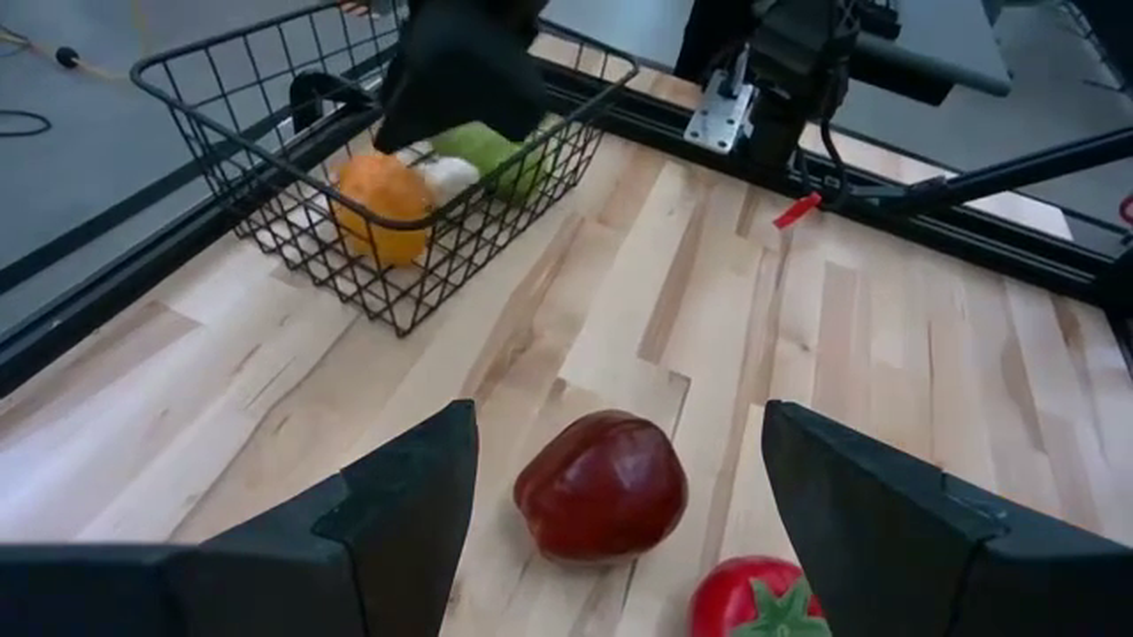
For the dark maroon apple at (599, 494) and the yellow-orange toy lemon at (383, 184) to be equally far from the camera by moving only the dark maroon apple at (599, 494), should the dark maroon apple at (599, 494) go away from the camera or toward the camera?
away from the camera
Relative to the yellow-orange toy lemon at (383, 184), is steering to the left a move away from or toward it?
toward
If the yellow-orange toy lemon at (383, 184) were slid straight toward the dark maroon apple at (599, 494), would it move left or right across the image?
right
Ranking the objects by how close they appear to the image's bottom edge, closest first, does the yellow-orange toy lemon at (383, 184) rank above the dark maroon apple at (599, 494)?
no
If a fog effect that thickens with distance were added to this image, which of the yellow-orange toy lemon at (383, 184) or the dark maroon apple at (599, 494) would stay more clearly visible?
the dark maroon apple
